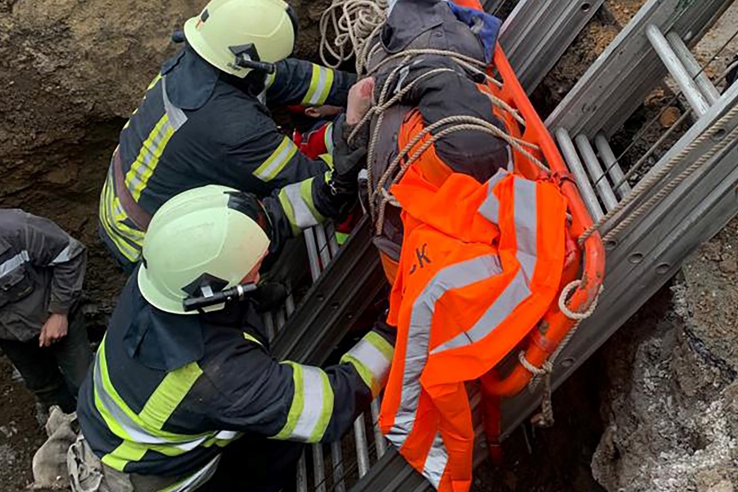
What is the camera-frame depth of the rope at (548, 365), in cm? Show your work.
Edges: (600, 284), (546, 427)
Actual size across the line of sight ≈ 40.2 cm
Size in pixels = √((600 − 546)² + (427 − 284)²) = 153 px
Focal length ≈ 740 px
Distance = focal length × actual size / size in pixels = 740 × 40.2 / 153 = 194.4 cm
